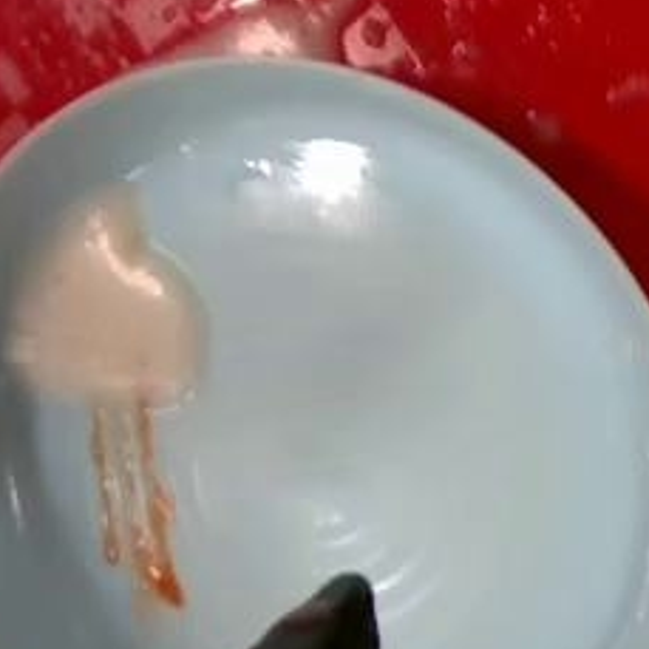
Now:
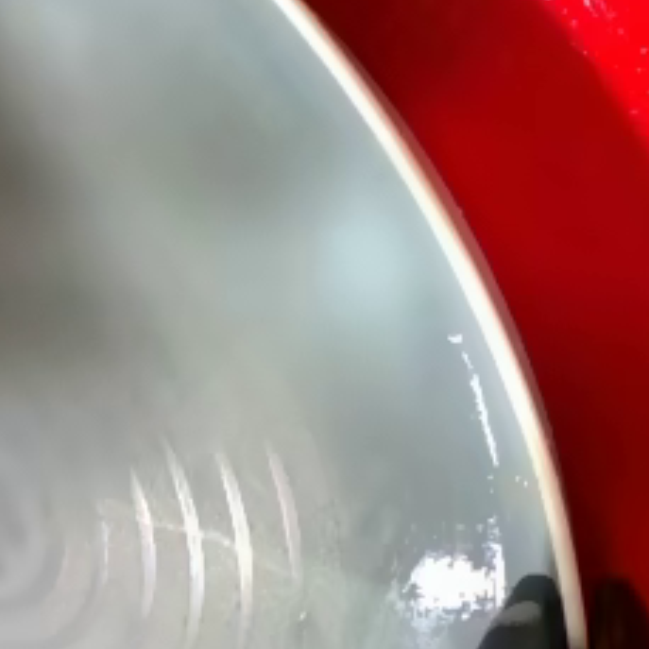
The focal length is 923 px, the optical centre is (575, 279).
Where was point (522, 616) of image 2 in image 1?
on the gripper
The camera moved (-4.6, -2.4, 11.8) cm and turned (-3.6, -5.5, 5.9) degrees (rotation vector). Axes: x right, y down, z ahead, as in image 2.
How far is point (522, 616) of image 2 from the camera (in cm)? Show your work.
In image 1: it moves with the camera, so can't triangulate
Depth ~ 8.1 cm
